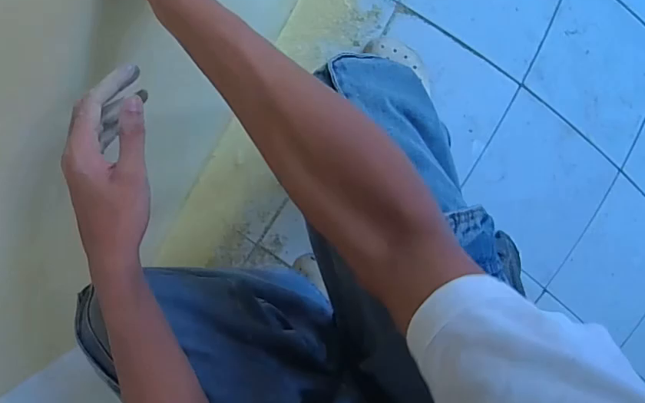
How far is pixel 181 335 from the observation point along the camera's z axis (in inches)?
16.98

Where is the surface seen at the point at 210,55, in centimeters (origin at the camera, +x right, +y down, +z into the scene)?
(-8.3, -11.3, 34.3)

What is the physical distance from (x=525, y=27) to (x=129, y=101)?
82.2cm

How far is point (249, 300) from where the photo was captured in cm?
50.1

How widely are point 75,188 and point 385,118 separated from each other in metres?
0.26

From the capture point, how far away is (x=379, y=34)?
91.5 cm

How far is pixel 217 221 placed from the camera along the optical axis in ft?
3.43

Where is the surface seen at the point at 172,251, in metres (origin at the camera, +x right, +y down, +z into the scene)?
(-0.356, 0.123, 1.084)

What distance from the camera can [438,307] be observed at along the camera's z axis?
245mm

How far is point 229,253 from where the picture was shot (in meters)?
1.06

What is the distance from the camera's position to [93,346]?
0.40m

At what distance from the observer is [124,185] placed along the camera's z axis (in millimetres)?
342

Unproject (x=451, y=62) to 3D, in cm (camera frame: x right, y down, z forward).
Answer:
(27.5, -26.7, 90.3)

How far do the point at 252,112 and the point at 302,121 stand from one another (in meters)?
0.05

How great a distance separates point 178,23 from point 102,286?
225 millimetres

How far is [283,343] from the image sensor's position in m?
0.52
